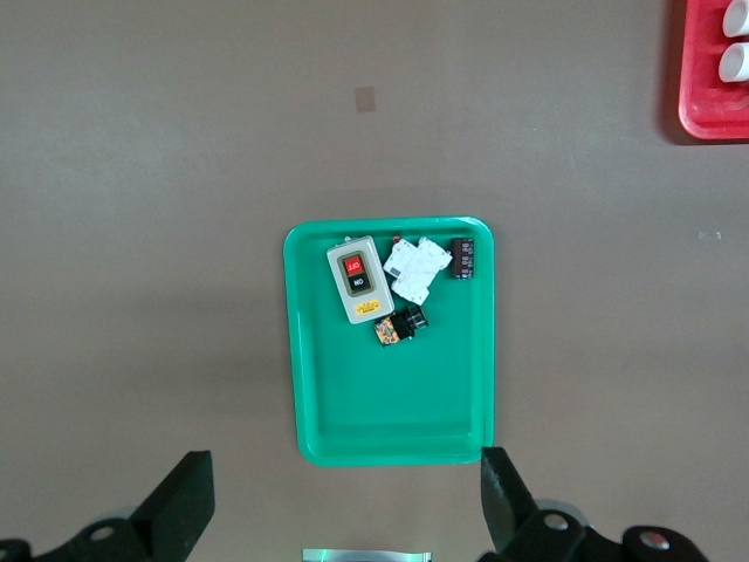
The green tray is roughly 27 cm across.
